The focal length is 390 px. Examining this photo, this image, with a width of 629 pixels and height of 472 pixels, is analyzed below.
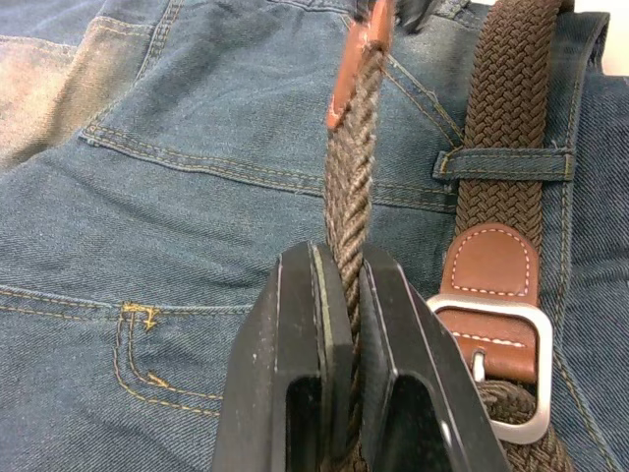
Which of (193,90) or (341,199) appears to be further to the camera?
(193,90)

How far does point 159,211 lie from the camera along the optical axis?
0.185m

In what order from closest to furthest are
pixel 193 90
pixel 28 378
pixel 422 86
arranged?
1. pixel 28 378
2. pixel 422 86
3. pixel 193 90

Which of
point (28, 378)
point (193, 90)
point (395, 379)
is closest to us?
point (395, 379)

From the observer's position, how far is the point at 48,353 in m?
0.155

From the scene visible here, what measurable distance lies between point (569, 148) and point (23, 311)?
23.1 centimetres

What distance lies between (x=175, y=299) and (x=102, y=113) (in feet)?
0.432

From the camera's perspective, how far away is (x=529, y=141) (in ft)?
0.483

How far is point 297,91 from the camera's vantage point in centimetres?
21.7

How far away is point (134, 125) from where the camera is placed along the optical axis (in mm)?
209

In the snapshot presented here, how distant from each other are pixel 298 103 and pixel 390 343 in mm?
177

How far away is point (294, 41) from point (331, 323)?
8.96 inches

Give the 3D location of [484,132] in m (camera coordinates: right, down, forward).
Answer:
(0.070, -0.042, 0.155)

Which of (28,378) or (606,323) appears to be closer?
(606,323)

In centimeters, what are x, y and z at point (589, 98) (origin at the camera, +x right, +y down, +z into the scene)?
(11.2, -5.5, 15.3)

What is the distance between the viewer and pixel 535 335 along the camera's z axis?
4.46 inches

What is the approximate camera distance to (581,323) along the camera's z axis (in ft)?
0.403

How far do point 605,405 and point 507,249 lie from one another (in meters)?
0.053

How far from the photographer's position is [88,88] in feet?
0.801

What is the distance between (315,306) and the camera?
0.220ft

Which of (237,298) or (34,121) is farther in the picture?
(34,121)

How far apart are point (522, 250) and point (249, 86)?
17.2 centimetres

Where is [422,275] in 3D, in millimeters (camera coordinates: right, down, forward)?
(42, 15, 146)
